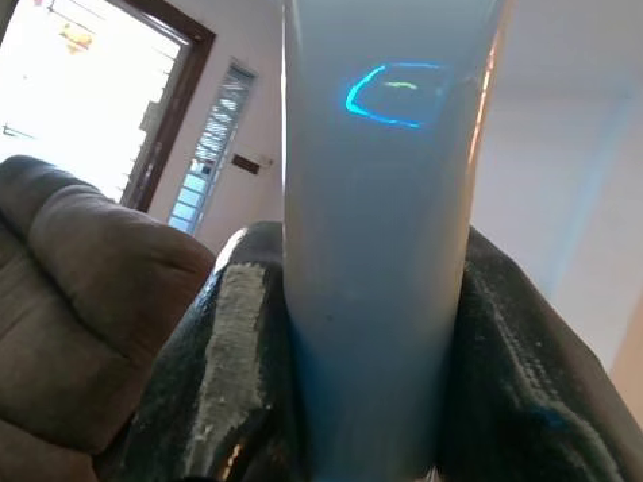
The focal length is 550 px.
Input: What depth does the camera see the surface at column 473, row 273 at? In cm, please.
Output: 6.6
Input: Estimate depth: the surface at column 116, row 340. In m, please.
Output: 0.853
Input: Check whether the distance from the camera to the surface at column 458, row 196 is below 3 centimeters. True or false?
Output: False.
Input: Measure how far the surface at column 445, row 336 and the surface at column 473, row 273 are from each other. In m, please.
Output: 0.008
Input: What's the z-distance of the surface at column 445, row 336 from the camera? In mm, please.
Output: 65
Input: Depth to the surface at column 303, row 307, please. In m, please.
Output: 0.063
